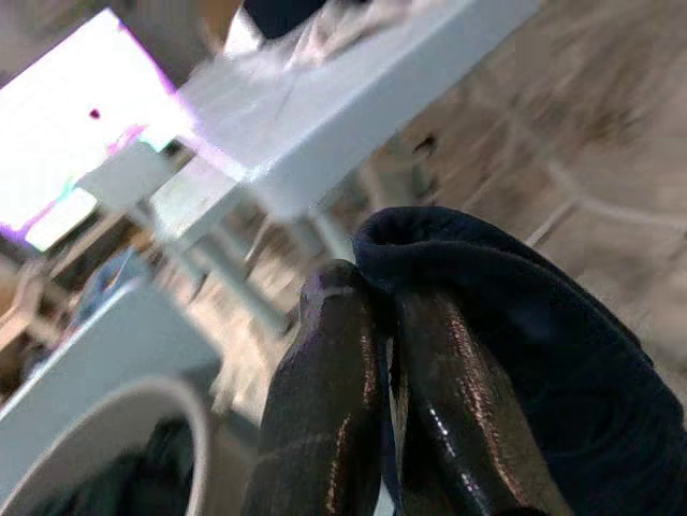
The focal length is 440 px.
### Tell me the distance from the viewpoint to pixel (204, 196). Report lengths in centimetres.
119.6 cm

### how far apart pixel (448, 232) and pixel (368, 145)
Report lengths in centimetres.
22.8 cm

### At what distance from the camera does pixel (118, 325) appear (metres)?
0.560 m

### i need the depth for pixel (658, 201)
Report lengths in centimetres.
94.3 cm

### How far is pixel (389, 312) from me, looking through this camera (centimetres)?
8.1 cm

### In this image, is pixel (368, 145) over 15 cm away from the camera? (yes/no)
yes

